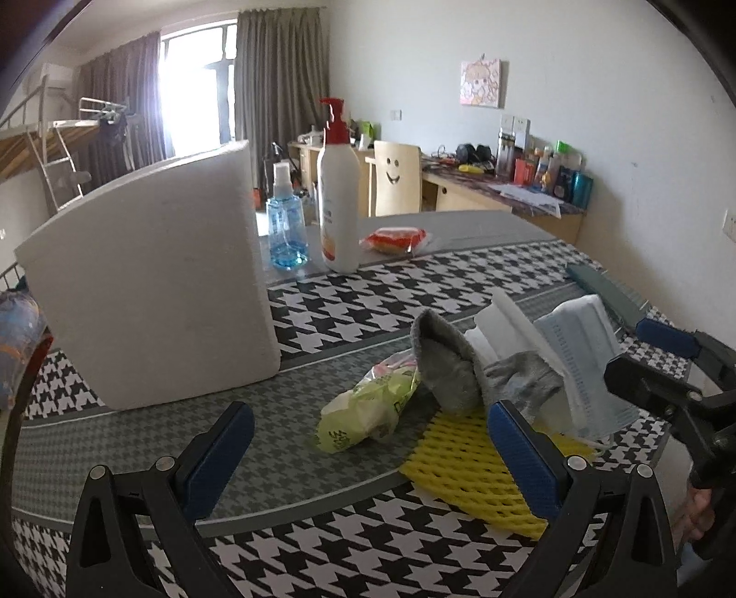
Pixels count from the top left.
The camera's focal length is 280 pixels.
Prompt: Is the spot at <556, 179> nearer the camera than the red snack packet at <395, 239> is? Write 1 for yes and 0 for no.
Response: 0

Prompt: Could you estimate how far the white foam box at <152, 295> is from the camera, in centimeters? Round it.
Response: about 13 centimeters

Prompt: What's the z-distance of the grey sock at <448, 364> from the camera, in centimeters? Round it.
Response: about 16 centimeters

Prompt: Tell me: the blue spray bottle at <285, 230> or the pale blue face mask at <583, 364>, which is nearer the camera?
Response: the pale blue face mask

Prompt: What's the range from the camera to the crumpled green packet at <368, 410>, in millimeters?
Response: about 146 millimeters

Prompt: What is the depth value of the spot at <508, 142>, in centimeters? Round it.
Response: about 93 centimeters

